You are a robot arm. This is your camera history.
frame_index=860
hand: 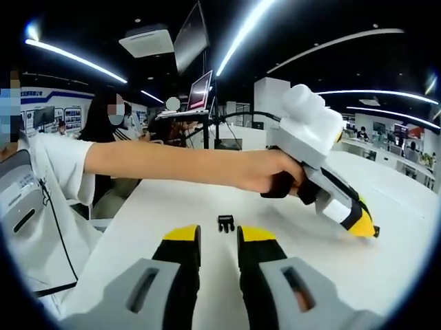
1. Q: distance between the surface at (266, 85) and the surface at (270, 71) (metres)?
about 0.58m
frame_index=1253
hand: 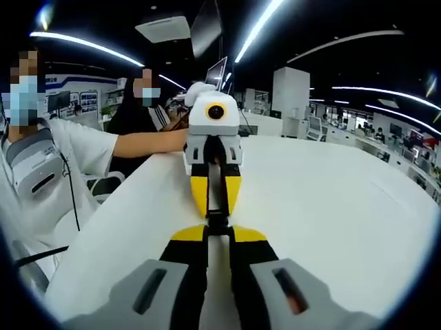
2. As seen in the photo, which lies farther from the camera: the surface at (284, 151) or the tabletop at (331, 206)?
the surface at (284, 151)
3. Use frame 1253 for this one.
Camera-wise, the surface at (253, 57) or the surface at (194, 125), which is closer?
the surface at (194, 125)
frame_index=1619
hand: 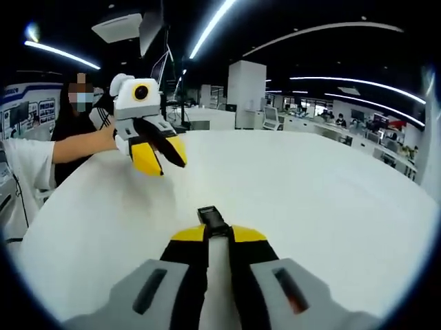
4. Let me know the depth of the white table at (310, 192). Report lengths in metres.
about 0.18m
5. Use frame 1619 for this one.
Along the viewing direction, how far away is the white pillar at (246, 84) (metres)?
about 4.32m
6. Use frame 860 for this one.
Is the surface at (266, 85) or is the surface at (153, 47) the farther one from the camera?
the surface at (266, 85)
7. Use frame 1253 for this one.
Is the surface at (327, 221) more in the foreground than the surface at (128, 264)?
no
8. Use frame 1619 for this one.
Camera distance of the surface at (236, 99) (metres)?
about 4.61m
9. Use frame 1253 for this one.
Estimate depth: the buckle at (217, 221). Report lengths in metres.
about 0.14m
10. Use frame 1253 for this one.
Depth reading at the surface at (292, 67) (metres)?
about 3.76m
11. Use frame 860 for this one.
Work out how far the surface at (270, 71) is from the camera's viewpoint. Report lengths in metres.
about 3.81m
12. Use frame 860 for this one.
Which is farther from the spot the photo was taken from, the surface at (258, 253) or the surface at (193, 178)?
the surface at (193, 178)
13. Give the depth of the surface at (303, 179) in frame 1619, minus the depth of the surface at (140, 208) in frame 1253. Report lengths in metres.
0.06m
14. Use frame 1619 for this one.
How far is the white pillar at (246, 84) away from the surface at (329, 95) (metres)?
about 3.51m
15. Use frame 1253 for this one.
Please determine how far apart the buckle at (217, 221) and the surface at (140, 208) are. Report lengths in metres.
about 0.10m
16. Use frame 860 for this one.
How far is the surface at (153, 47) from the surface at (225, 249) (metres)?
about 3.36m
